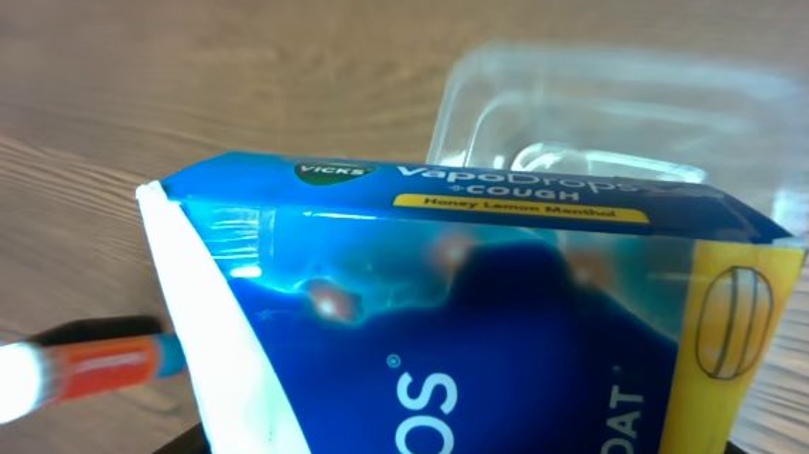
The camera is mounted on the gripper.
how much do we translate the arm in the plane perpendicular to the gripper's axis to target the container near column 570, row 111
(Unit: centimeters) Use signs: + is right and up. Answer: 6.9, 3.1
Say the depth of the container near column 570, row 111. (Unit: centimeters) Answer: 26.5
